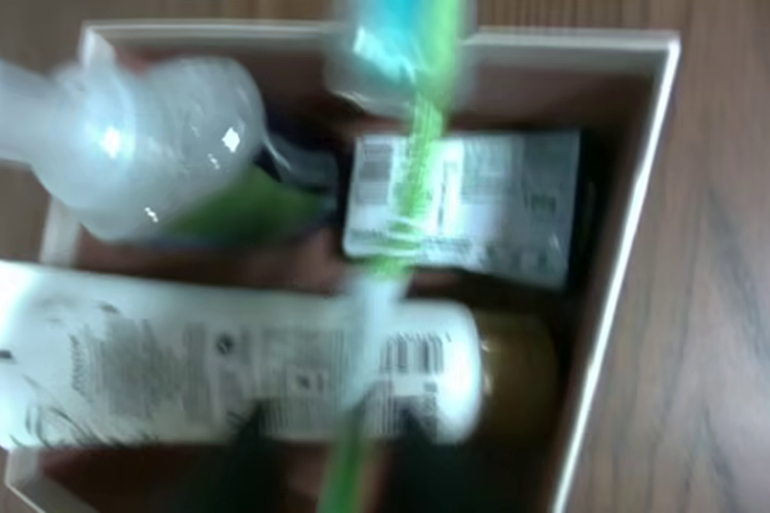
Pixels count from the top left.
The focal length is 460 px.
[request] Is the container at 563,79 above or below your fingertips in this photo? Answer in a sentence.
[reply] The container at 563,79 appears above the fingertips in the photo.
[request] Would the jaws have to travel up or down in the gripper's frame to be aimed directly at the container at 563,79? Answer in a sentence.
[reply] To aim directly at the container at 563,79, the end effector must shift, in its own frame, up.
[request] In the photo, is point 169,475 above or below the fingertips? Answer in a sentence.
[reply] In the photo, point 169,475 is below the fingertips.
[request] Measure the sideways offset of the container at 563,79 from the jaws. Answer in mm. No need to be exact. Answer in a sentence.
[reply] The TCP must translate sideways to align with the container at 563,79, by 65 mm right.
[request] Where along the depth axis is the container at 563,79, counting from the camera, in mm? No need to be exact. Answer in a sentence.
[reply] Judging by eye, the container at 563,79 is 122 mm from the camera.
